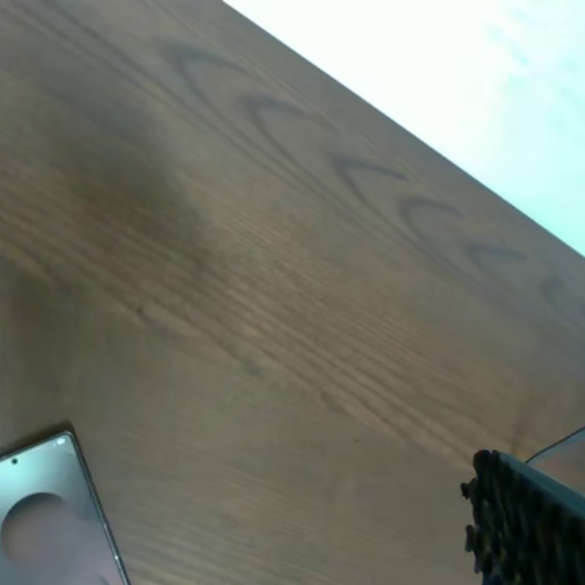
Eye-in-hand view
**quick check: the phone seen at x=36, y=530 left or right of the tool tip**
left

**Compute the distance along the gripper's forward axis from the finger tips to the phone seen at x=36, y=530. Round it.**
0.16 meters

